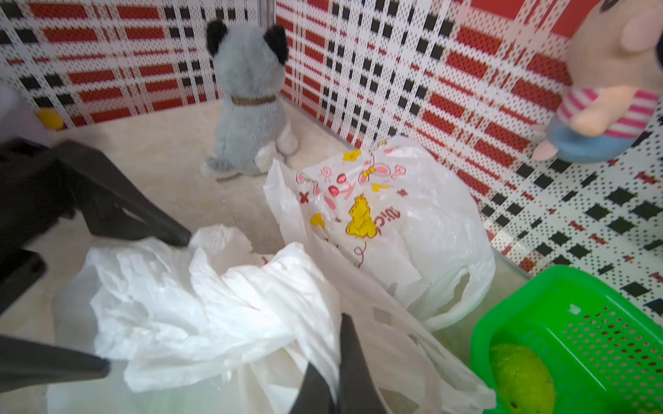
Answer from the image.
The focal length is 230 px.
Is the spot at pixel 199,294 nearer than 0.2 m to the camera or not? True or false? true
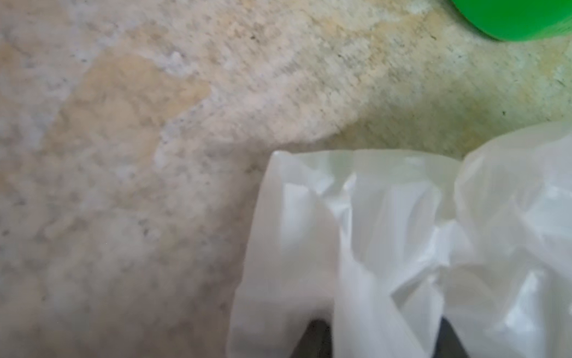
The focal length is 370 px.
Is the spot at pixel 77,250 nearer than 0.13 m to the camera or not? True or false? true
